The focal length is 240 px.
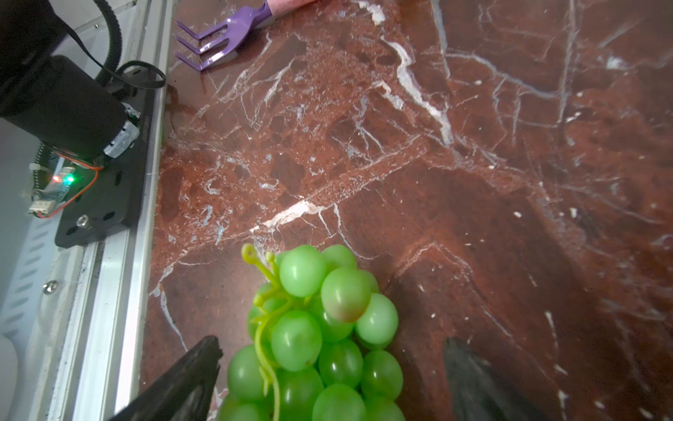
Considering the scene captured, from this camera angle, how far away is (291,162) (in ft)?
0.602

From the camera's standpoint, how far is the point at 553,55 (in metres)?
0.167

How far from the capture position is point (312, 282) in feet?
0.286

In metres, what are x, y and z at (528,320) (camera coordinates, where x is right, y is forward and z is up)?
(0.095, 0.112, -0.048)

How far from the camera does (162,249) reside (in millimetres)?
179

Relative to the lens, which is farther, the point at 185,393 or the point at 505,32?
the point at 505,32

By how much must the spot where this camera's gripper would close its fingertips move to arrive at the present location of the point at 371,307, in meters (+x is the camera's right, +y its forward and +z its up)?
(0.019, 0.003, 0.014)

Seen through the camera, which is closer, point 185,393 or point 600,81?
point 185,393

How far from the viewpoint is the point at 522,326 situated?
11.2 cm

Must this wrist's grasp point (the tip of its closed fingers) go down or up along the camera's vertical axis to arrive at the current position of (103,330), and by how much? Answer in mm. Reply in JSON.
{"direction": "down", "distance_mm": 26}

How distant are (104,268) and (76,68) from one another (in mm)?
152

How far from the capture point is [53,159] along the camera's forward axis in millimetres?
248

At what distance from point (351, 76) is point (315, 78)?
33 mm

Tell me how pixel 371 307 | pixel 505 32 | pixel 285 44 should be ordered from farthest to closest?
pixel 285 44 > pixel 505 32 > pixel 371 307

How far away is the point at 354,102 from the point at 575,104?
14.3cm

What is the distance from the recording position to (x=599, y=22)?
17.0 cm

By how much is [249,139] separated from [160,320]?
5.53 inches

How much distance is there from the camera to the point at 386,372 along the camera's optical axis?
99mm

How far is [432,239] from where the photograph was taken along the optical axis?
0.137 m

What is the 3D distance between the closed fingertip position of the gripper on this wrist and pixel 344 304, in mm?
26

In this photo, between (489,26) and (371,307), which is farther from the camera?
(489,26)

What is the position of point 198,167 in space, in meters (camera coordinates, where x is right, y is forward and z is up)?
(-0.113, 0.205, 0.036)

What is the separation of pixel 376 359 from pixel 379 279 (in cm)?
4.1

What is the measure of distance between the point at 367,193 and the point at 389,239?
0.032 m

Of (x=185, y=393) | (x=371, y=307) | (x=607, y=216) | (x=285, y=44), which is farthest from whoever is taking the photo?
(x=285, y=44)

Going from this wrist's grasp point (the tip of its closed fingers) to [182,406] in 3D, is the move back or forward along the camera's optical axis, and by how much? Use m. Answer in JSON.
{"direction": "back", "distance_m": 0.022}

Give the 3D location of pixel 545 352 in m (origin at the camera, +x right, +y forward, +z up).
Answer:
(0.098, 0.106, -0.060)
